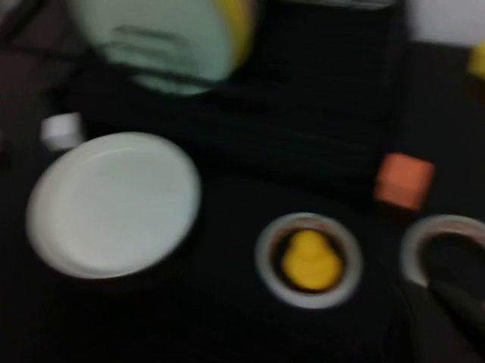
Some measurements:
**need width of the plate**
7.8 in

**Estimate depth: the empty tape roll.**
17.0 in

**What is the direct line distance between the plate at (114, 203) and the empty tape roll at (443, 245)?**
13.7 in

